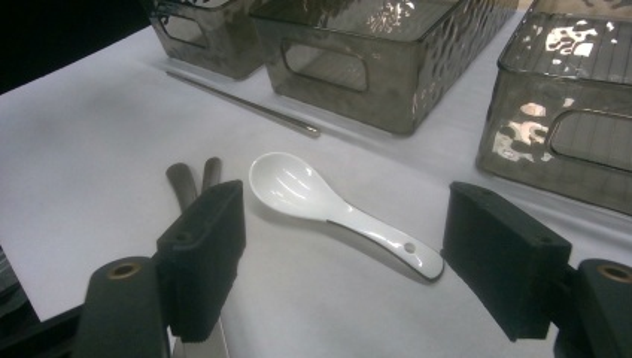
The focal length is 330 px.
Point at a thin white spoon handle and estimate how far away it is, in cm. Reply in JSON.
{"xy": [407, 248], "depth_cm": 18.6}
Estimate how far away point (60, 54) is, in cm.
54.3
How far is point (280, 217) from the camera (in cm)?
21.8
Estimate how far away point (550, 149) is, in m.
0.18
